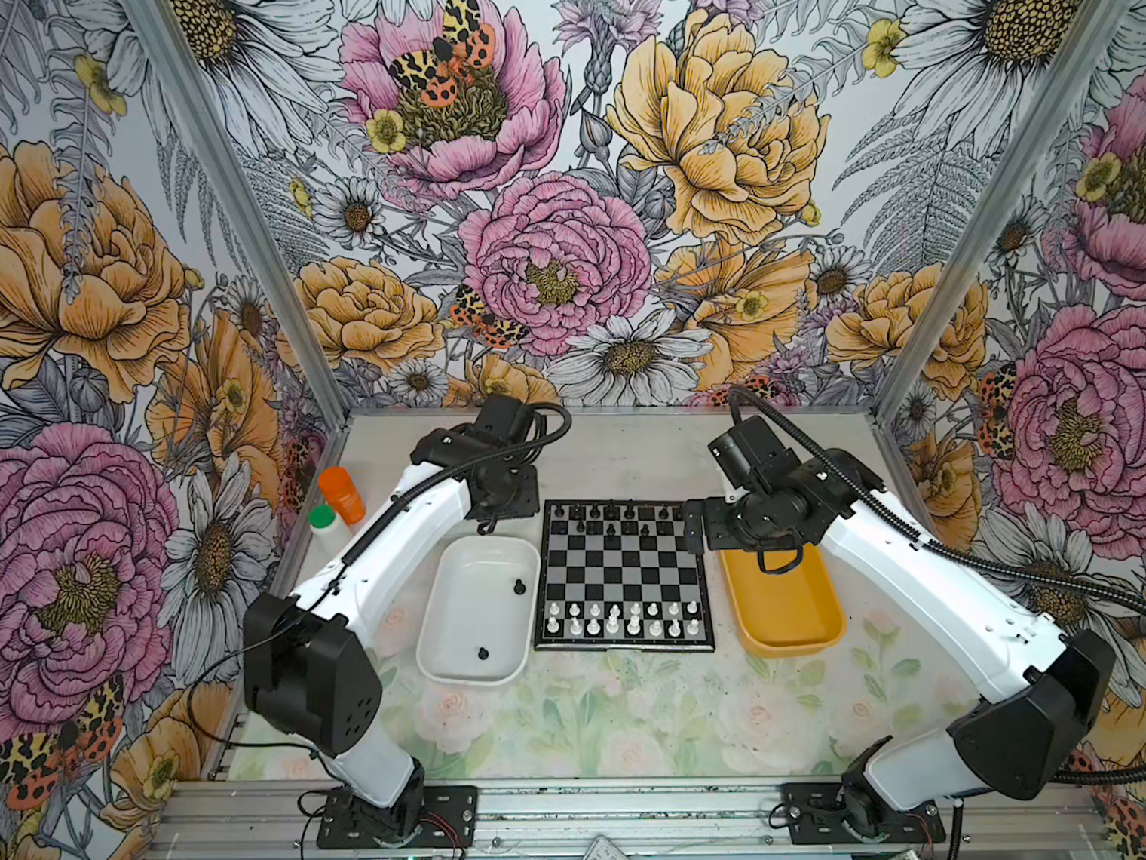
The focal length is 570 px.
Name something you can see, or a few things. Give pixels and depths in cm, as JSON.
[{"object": "aluminium frame rail", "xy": [243, 820], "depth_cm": 76.3}, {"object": "orange bottle", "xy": [339, 486], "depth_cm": 99.4}, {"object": "white bottle green cap", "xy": [328, 533], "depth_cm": 95.0}, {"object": "black white chess board", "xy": [611, 575], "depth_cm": 98.1}]
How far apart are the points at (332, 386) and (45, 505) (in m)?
0.64
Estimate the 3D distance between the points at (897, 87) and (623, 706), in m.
0.98
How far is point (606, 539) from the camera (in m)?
1.02
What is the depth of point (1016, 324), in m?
0.91
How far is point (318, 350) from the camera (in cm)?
114.7
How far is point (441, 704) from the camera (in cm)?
84.8
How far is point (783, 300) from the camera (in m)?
1.09
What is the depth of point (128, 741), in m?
0.70
